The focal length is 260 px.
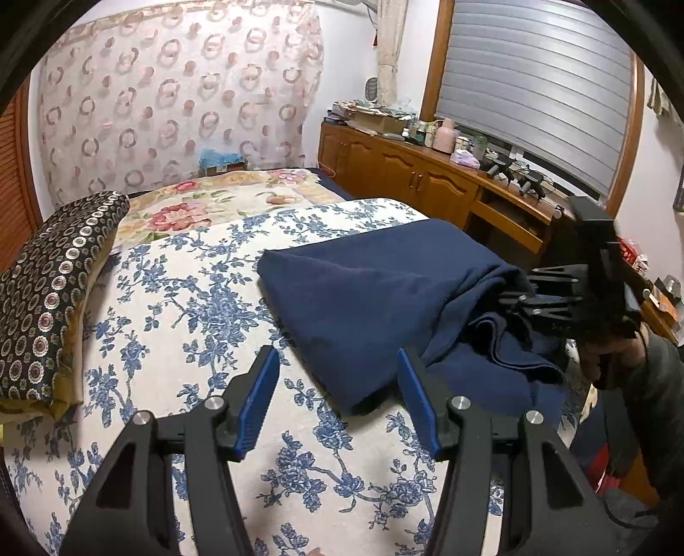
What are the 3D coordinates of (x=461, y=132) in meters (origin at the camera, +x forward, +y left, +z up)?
(1.466, -0.850, 1.056)

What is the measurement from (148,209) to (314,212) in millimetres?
1002

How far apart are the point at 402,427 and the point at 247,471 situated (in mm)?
114

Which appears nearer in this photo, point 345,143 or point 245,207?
point 245,207

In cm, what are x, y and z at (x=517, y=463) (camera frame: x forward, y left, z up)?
(5.1, -5.3, -5.3)

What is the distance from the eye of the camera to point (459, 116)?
1446 mm

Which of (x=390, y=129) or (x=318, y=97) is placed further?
(x=318, y=97)

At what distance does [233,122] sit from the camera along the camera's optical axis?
62.58 inches

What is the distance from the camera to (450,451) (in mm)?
61

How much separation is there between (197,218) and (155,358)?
2.905 feet

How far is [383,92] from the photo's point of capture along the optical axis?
1.683 metres

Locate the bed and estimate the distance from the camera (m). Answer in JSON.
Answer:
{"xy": [180, 308], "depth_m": 0.223}

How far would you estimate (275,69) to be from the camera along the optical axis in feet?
4.772

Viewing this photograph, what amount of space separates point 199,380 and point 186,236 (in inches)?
8.66

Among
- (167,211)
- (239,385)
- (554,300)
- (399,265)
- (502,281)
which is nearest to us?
(239,385)

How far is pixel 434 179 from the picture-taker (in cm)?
130.8

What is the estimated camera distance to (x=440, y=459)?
2.45 inches

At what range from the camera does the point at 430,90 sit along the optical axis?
4.873 feet
